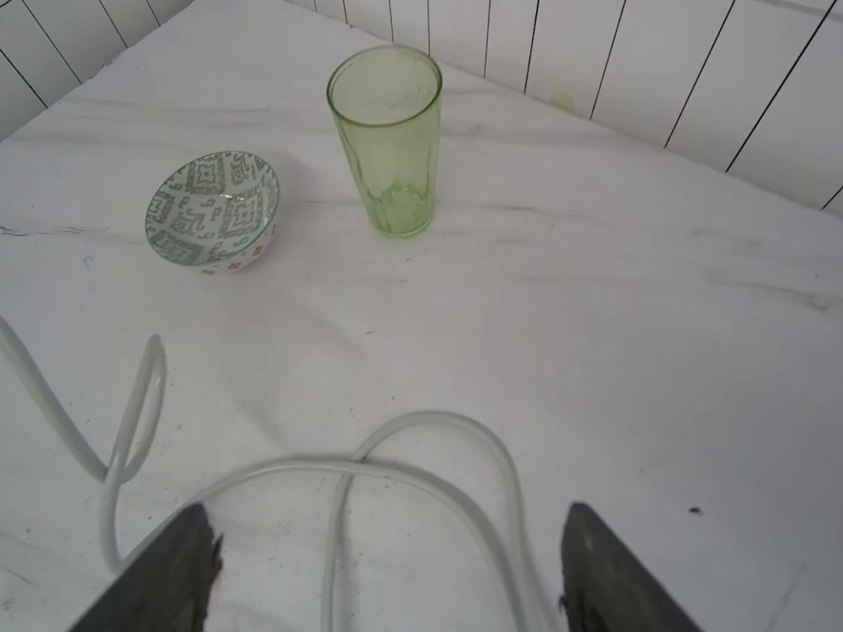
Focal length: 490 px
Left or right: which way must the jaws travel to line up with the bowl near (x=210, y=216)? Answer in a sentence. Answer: It's left for the bowl near (x=210, y=216).
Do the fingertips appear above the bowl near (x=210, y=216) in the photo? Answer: No.
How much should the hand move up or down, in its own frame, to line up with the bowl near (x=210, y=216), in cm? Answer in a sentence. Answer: Shift 9 centimetres down.
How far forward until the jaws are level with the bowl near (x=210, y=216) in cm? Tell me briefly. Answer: Roughly 37 centimetres.
